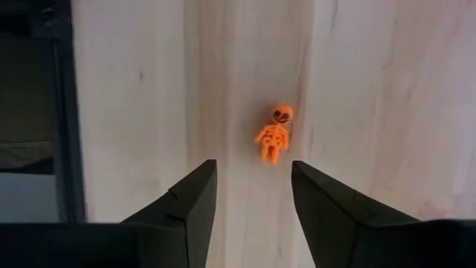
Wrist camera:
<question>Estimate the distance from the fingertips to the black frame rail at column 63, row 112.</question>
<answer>13 centimetres.</answer>
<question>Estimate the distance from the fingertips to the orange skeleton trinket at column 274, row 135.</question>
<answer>3 centimetres.</answer>
